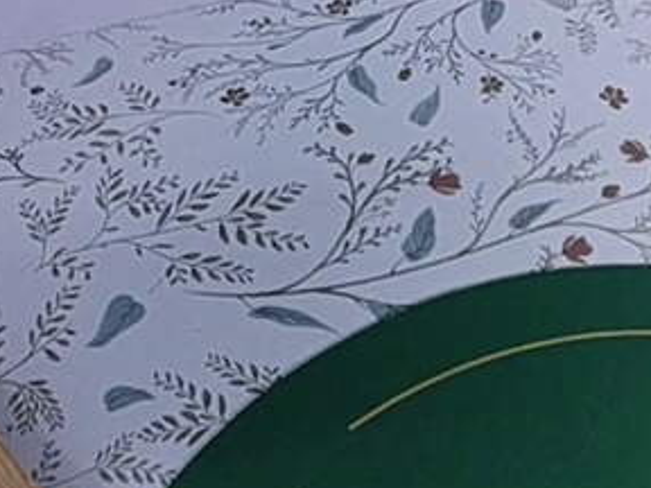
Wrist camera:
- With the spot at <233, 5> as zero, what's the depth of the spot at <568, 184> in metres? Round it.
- about -0.09 metres
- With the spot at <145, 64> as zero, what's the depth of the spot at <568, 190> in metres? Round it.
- about -0.07 metres
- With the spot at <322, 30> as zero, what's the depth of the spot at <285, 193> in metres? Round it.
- about -0.06 metres
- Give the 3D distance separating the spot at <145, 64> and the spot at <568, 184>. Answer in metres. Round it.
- about 0.25 metres
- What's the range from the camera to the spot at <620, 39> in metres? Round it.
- about 0.43 metres
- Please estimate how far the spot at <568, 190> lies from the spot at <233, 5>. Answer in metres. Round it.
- about 0.24 metres
